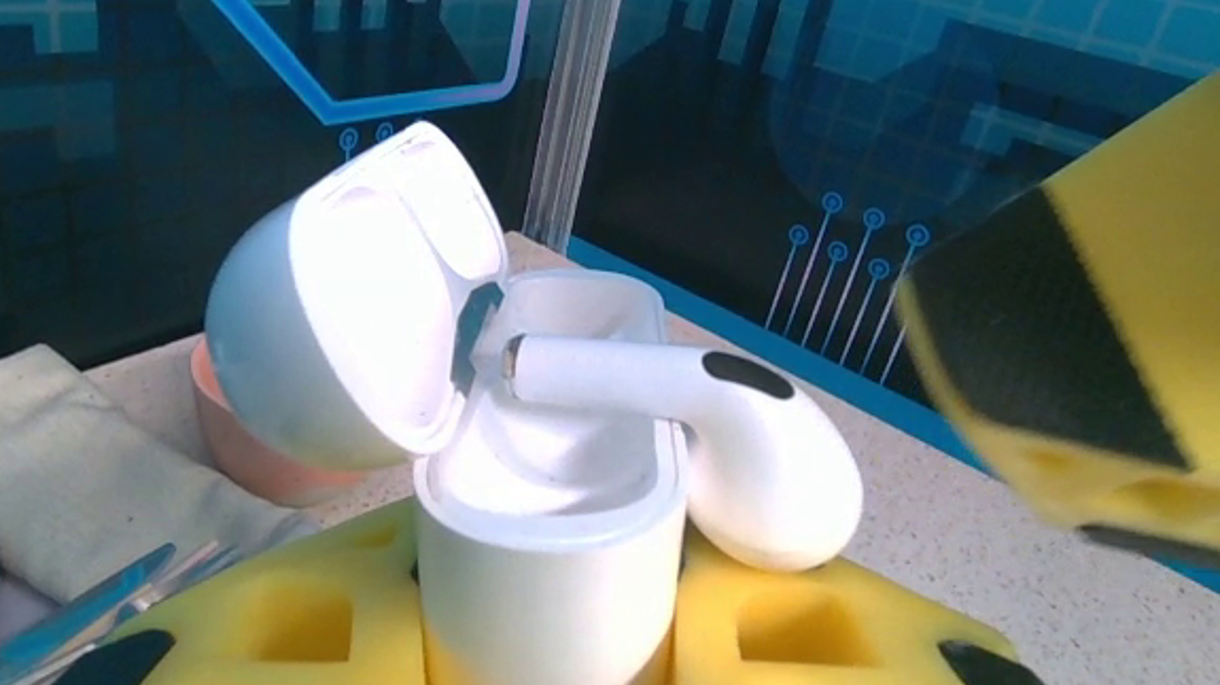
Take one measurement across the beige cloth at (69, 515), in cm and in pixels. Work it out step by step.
True size ≈ 8.7 cm
Edges: (26, 582), (130, 425)
Size in pixels = sqrt((130 - 26)^2 + (582 - 425)^2) = 188 px
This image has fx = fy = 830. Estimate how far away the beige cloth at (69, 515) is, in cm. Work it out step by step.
Depth = focal length * true size / size in pixels = 830 * 8.7 / 188 = 38.4 cm
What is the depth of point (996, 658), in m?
0.061
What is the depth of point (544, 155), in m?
0.842
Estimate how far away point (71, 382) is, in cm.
46.3
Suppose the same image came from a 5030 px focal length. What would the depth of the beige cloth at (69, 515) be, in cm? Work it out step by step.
Depth = focal length * true size / size in pixels = 5030 * 8.7 / 188 = 232.8 cm
